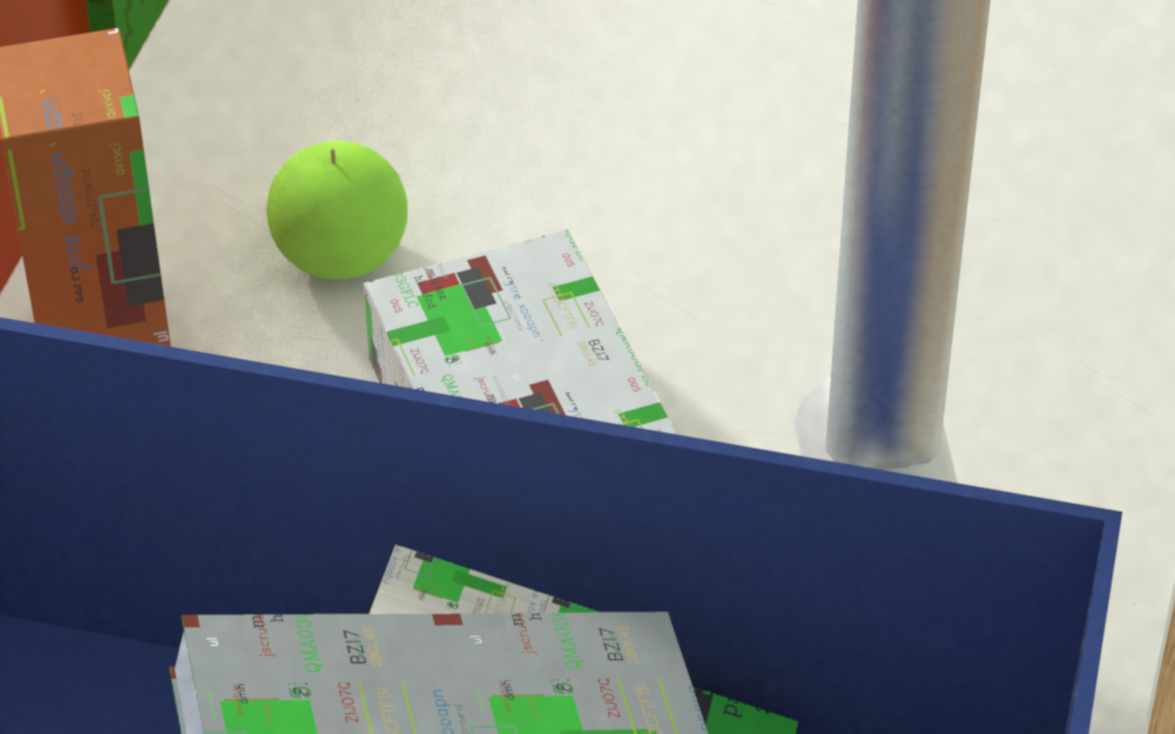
<question>Please tell me the depth of the spot at <256, 355> as seen from the camera. Answer in m.</question>
<answer>About 1.73 meters</answer>
<question>Let me know the depth of the box at <82, 186>. Answer in m.</question>
<answer>About 1.60 meters</answer>
<question>Work out how far the spot at <885, 461> is from the camera's viewpoint. Answer in m.</question>
<answer>About 1.50 meters</answer>
<question>I'd like the distance from the camera to the spot at <806, 620>. Answer in m.</question>
<answer>About 1.46 meters</answer>
<question>Tell me the distance from the viewpoint to the spot at <1098, 478>. Answer in m.</question>
<answer>About 1.67 meters</answer>
<question>What's the depth to the spot at <474, 228>, in m?</question>
<answer>About 1.80 meters</answer>
